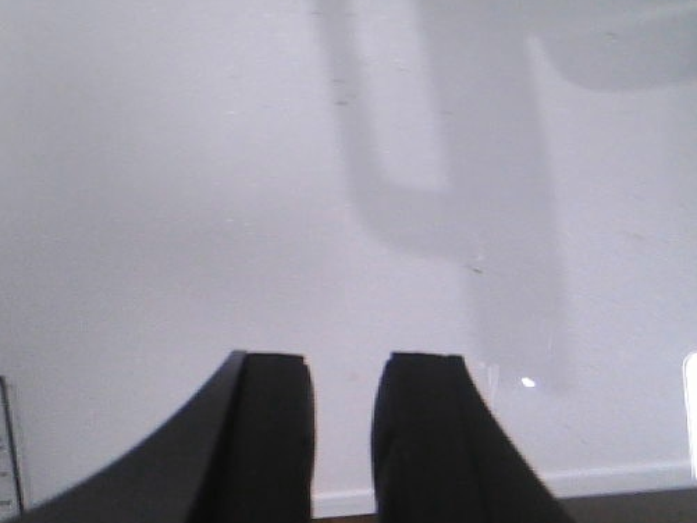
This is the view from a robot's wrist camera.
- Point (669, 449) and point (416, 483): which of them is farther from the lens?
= point (669, 449)
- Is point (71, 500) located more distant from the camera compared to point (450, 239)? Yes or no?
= No.
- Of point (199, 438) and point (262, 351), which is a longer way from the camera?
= point (262, 351)
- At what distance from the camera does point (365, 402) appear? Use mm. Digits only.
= 292
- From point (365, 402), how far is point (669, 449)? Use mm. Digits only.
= 121
